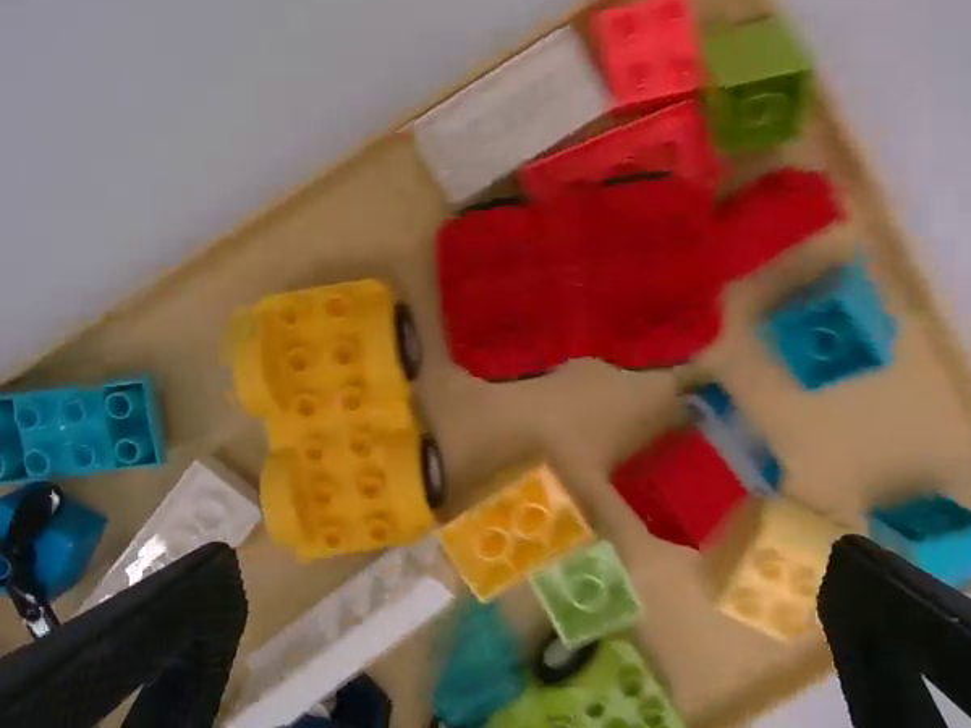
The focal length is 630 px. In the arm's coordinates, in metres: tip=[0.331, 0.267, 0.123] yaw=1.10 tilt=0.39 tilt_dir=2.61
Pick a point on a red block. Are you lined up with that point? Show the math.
Red block: at (649, 47)
Going straight down, the gripper lands at: (524, 409)
Offset right in the picture ≈ 0.043 m
Offset up in the picture ≈ 0.127 m
Picture right, in the arm's axes = (cos(yaw), sin(yaw)) = (cos(1.10), sin(1.10)) = (0.454, 0.891)
Picture up, in the arm's axes = (-sin(yaw), cos(yaw)) = (-0.891, 0.454)
Move = offset right × picture right + offset up × picture up = 0.043 × (0.454, 0.891) + 0.127 × (-0.891, 0.454) = (-0.094, 0.096) m
Goal = tip + move = (0.331, 0.267) + (-0.094, 0.096) = (0.237, 0.363) m
Length of the move = √((-0.094)² + 0.096²) = 0.134 m
Lined up (within 0.02 m)? 0.134 ≥ 0.02, so no
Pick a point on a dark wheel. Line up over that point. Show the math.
Dark wheel: at (559, 664)
Going straight down, the gripper lands at: (524, 409)
Offset right in the picture ≈ 0.012 m
Offset up in the picture ≈ -0.097 m
Picture right, in the arm's axes = (cos(yaw), sin(yaw)) = (cos(1.10), sin(1.10)) = (0.454, 0.891)
Picture up, in the arm's axes = (-sin(yaw), cos(yaw)) = (-0.891, 0.454)
Move = offset right × picture right + offset up × picture up = 0.012 × (0.454, 0.891) + (-0.097) × (-0.891, 0.454) = (0.092, -0.033) m
Goal = tip + move = (0.331, 0.267) + (0.092, -0.033) = (0.423, 0.234) m
Length of the move = √(0.092² + (-0.033)²) = 0.098 m
Lined up already (within 0.02 m)? 0.098 ≥ 0.02, so no
